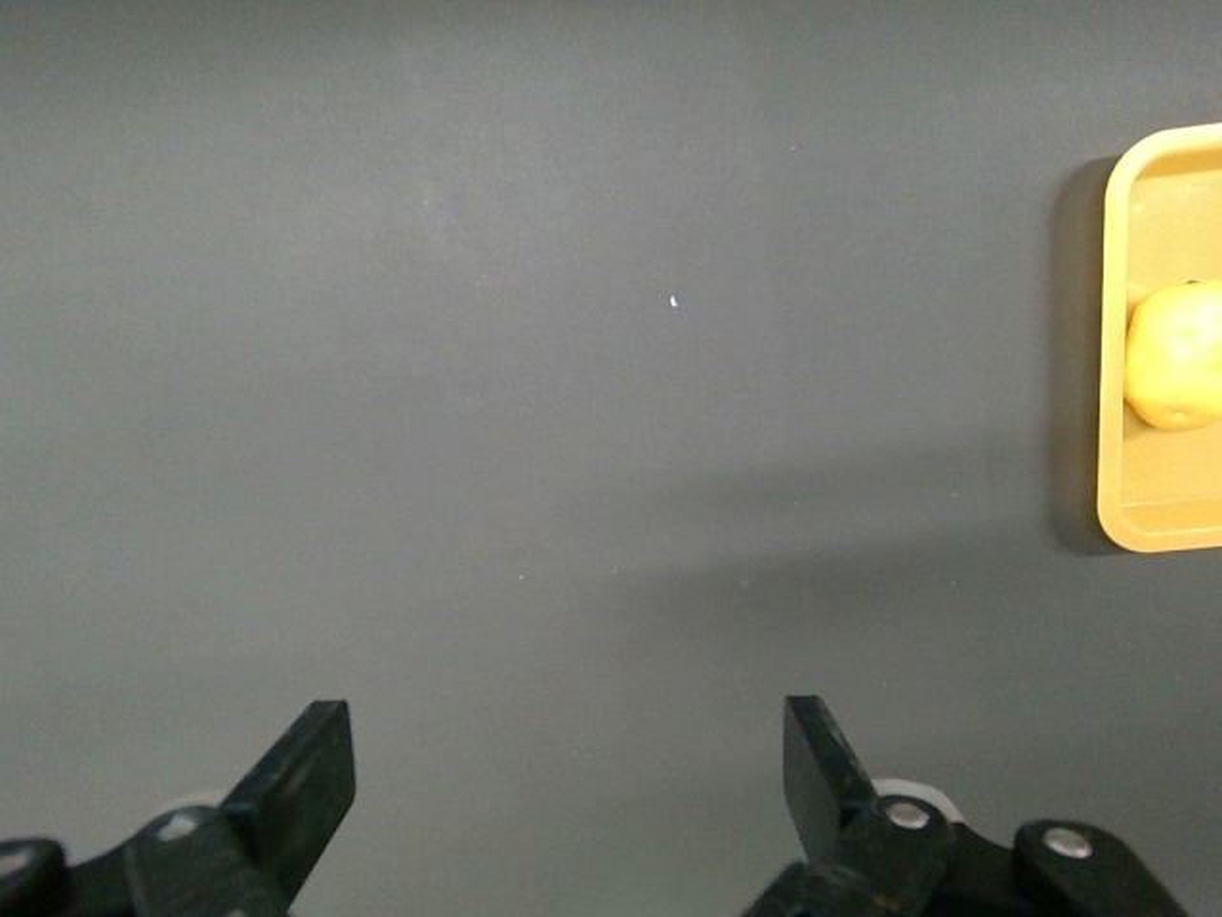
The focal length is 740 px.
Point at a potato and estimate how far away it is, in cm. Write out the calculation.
Location: (1177, 358)
Opposite edges: (1172, 285), (1172, 430)
Apparent span = 430 - 285 = 145 px
True span ≈ 9.0 cm
Distance from the camera = focal length × true span / apparent span = 740 × 9.0 / 145 = 45.9 cm
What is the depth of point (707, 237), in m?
0.483
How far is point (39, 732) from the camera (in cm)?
57.5
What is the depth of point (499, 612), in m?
0.542
